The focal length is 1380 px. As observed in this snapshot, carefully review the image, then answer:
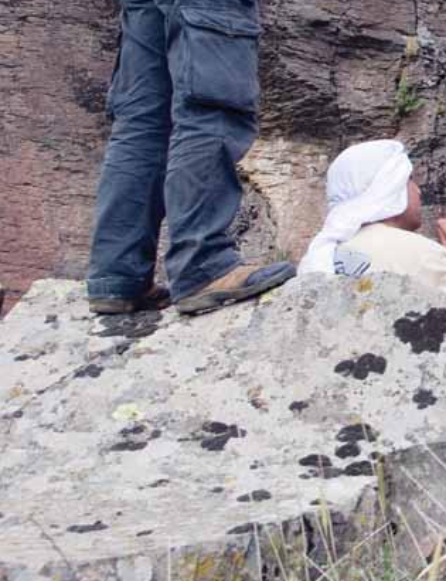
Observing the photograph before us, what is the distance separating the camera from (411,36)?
7083 mm

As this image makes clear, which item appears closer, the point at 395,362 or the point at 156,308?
the point at 395,362

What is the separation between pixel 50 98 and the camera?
7.35 m

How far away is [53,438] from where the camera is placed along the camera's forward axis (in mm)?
3205

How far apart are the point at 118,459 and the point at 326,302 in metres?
0.69

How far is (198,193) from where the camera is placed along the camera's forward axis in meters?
3.82

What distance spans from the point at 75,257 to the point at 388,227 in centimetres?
353

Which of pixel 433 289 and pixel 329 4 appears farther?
pixel 329 4

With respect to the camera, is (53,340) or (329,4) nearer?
(53,340)

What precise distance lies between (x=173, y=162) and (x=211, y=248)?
0.28 m

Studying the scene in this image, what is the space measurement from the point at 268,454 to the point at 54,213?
4.33 meters

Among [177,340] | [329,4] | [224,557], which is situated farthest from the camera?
[329,4]

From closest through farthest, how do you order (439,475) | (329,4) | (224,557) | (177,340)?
(224,557) < (439,475) < (177,340) < (329,4)

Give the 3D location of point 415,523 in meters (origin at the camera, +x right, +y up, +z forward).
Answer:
(0.40, -0.49, 2.87)

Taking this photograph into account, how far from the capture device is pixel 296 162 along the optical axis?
6968 mm

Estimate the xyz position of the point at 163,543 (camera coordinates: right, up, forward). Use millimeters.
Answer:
(-103, -441, 2442)

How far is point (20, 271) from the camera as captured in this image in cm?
702

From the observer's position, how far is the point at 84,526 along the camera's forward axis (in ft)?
8.69

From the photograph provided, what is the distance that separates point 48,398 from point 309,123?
3.87 m

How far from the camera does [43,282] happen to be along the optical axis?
4.13 m

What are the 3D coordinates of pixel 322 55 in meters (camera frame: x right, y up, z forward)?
(0.50, 1.19, 6.97)

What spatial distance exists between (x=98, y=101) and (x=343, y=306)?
14.0 ft

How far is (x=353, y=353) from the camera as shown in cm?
328
